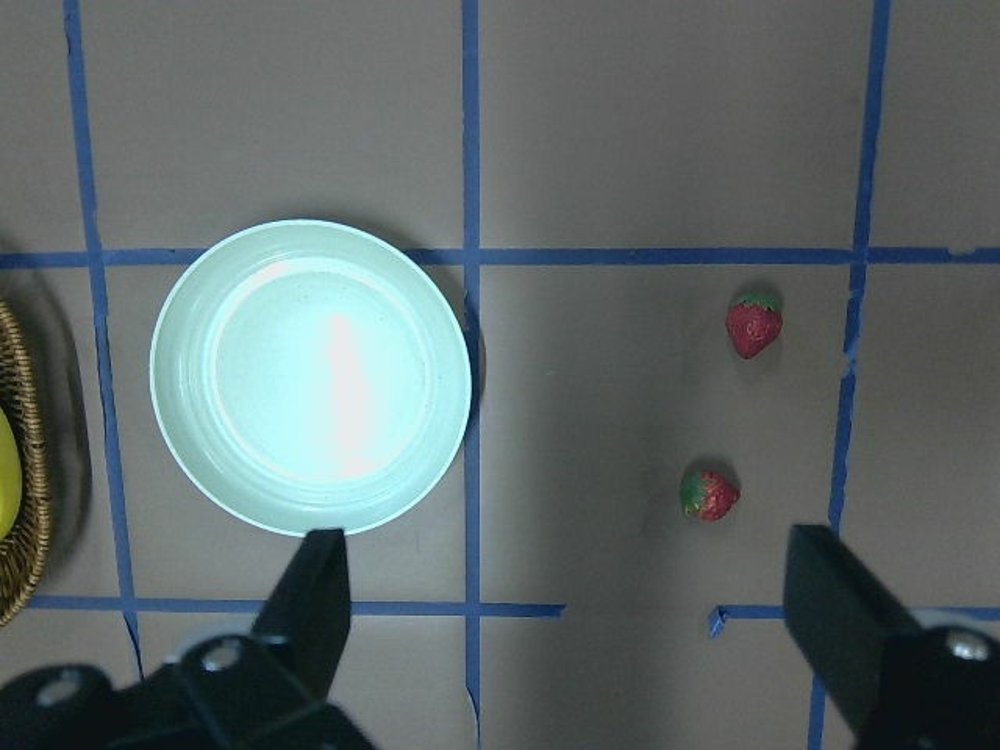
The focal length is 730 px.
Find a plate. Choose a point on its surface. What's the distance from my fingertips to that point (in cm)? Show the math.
Where the fingertips would meet: pixel (565, 549), depth ≈ 15.9 cm
Plate: pixel (310, 382), depth ≈ 46.6 cm
Forward = object depth - fingertip depth = 46.6 - 15.9 = 30.7 cm
Right of the fingertips ≈ -14.0 cm
Down from the fingertips ≈ -3.2 cm
Straight-line distance = sqrt(forward^2 + right^2 + down^2) = sqrt(30.7^2 + (-14.0)^2 + (-3.2)^2) = 33.9 cm
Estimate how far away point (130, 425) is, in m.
0.480
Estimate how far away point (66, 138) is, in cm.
44.7
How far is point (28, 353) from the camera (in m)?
0.472
